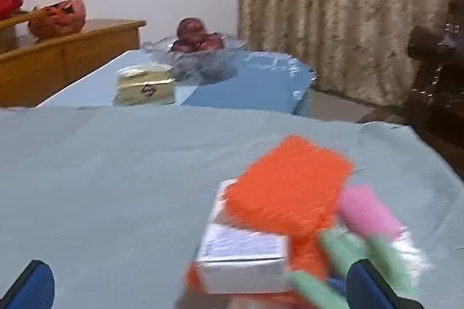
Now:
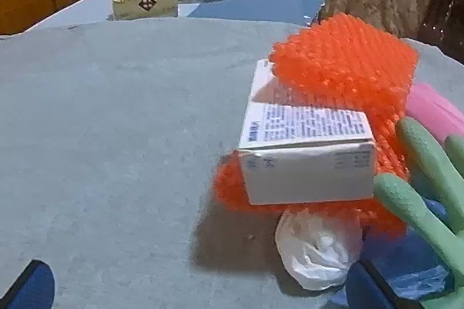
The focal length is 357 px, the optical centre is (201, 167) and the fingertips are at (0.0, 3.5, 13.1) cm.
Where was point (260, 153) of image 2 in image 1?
[210, 265]
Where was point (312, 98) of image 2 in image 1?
[250, 223]
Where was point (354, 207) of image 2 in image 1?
[279, 295]
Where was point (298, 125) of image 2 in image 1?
[237, 245]
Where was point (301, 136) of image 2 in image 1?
[238, 253]
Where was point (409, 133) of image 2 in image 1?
[324, 242]
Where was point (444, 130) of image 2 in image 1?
[368, 229]
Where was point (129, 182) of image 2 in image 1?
[122, 264]
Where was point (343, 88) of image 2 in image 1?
[273, 215]
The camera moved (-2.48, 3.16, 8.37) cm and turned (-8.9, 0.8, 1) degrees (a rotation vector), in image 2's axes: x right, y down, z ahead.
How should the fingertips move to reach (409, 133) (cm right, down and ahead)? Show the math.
In image 1: (324, 242)
Lens distortion: too large to triangulate
Depth ≈ 16.3 cm
Right of the camera ≈ 10.9 cm
Down from the camera ≈ -1.8 cm
From the fingertips = (right, down, depth) - fingertips = (10.9, -1.8, 16.3) - (0.0, 3.5, 13.1) = (10.9, -5.3, 3.2) cm
Would closing now pinch that exact spot? no
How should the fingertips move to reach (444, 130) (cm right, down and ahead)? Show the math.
In image 1: (368, 229)
Lens distortion: too large to triangulate
Depth ≈ 20.3 cm
Right of the camera ≈ 16.7 cm
Down from the camera ≈ -2.6 cm
From the fingertips = (right, down, depth) - fingertips = (16.7, -2.6, 20.3) - (0.0, 3.5, 13.1) = (16.7, -6.1, 7.2) cm
Would closing now pinch that exact spot? no
